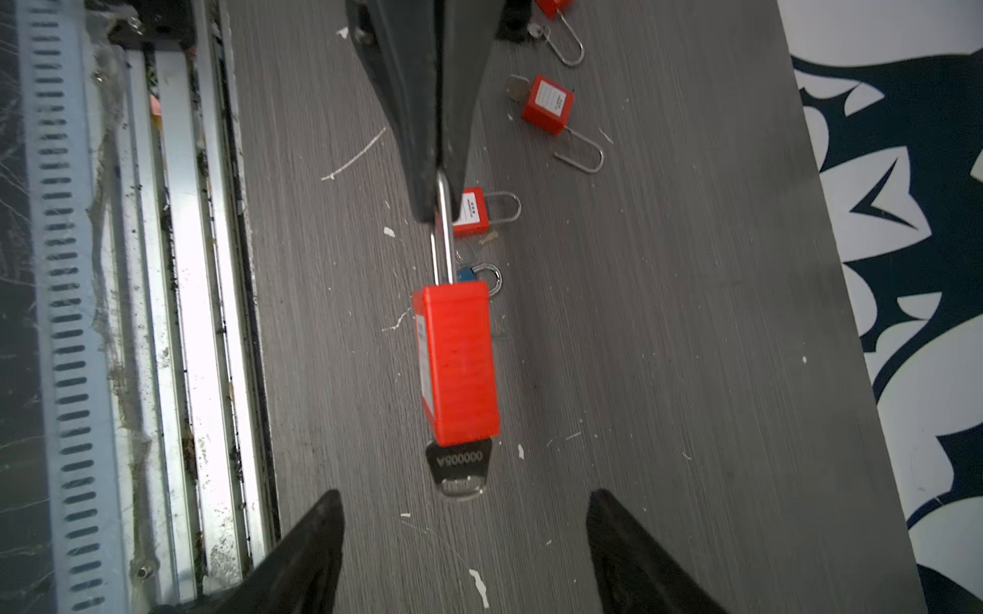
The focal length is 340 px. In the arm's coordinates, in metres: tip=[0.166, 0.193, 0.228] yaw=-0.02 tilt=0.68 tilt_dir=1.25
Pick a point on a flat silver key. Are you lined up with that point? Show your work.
Flat silver key: pixel (460, 471)
Where the gripper would land if lowered straight down: (454, 488)
Error right in the picture ≈ 0.001 m
Error up in the picture ≈ 0.005 m
Picture right, in the arm's axes = (cos(yaw), sin(yaw)) = (cos(-0.02), sin(-0.02)) = (1.000, -0.020)
Picture up, in the arm's axes = (-sin(yaw), cos(yaw)) = (0.020, 1.000)
Move = error right × picture right + error up × picture up = 0.001 × (1.000, -0.020) + 0.005 × (0.020, 1.000) = (0.001, 0.005) m
New position = tip + move = (0.166, 0.193) + (0.001, 0.005) = (0.167, 0.198) m
Length of the move = √(0.001² + 0.005²) = 0.005 m
Lined up (within 0.02 m)? 0.005 < 0.02, so yes
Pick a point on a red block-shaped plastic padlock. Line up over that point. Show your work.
Red block-shaped plastic padlock: pixel (460, 366)
Where the gripper would land if lowered straight down: (454, 488)
Error right in the picture ≈ -0.002 m
Error up in the picture ≈ 0.035 m
Picture right, in the arm's axes = (cos(yaw), sin(yaw)) = (cos(-0.02), sin(-0.02)) = (1.000, -0.020)
Picture up, in the arm's axes = (-sin(yaw), cos(yaw)) = (0.020, 1.000)
Move = error right × picture right + error up × picture up = -0.002 × (1.000, -0.020) + 0.035 × (0.020, 1.000) = (-0.001, 0.035) m
New position = tip + move = (0.166, 0.193) + (-0.001, 0.035) = (0.165, 0.228) m
Length of the move = √((-0.001)² + 0.035²) = 0.035 m
Lined up before the move (within 0.02 m)? 0.035 ≥ 0.02, so no
